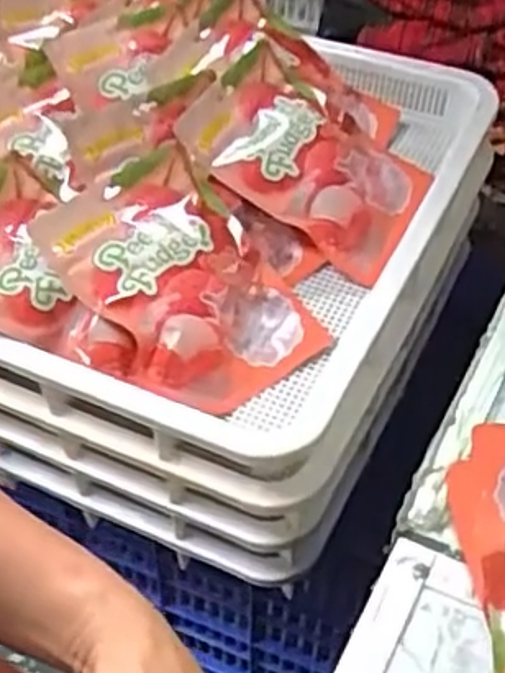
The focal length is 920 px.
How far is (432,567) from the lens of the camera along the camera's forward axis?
1.896 ft

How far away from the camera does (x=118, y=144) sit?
78.0 centimetres

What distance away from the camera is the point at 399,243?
31.45 inches

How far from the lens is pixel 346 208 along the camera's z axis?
798mm

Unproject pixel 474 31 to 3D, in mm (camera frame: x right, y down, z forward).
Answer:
(238, -328, 1038)

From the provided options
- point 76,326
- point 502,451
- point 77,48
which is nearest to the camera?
point 502,451

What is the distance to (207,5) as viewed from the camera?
34.44 inches

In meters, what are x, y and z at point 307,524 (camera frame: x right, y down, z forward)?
(0.043, 0.150, 0.725)

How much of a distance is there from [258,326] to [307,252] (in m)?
0.093

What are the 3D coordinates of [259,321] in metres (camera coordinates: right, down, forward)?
(0.005, -0.011, 0.748)

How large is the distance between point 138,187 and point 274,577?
13.63 inches

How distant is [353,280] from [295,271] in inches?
2.12

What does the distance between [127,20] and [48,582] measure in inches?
23.66

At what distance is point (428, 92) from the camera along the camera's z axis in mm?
896

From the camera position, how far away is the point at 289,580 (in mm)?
775

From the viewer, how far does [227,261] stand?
74.7cm

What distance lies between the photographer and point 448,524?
0.601 meters

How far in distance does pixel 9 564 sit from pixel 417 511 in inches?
11.69

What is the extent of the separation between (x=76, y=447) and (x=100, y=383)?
0.112 m

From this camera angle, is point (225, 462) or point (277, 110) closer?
point (225, 462)

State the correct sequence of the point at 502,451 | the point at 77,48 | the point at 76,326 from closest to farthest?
the point at 502,451
the point at 76,326
the point at 77,48
